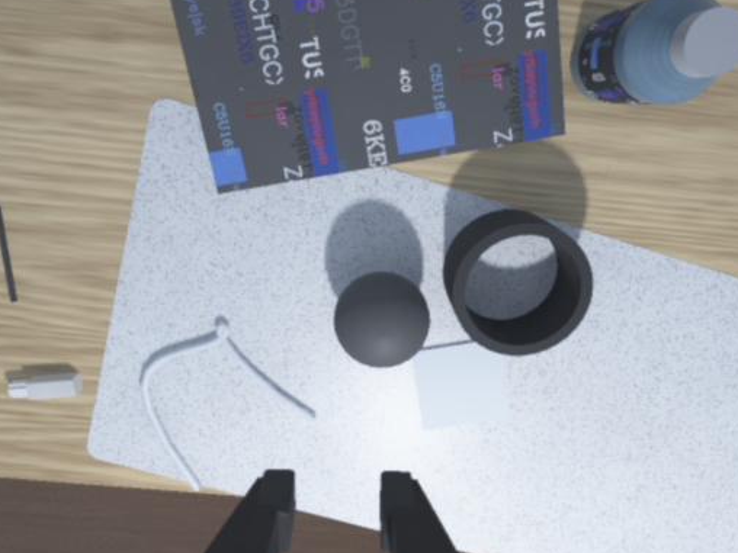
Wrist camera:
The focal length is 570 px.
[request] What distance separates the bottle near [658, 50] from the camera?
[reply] Depth: 28.6 centimetres.
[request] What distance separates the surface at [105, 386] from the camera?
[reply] Depth: 44.2 centimetres.
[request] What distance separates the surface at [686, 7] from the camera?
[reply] Depth: 28.2 centimetres.
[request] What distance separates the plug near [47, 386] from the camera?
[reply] Depth: 42.7 centimetres.
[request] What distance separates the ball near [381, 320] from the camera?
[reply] Depth: 35.9 centimetres.
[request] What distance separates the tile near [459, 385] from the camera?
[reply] Depth: 44.3 centimetres.
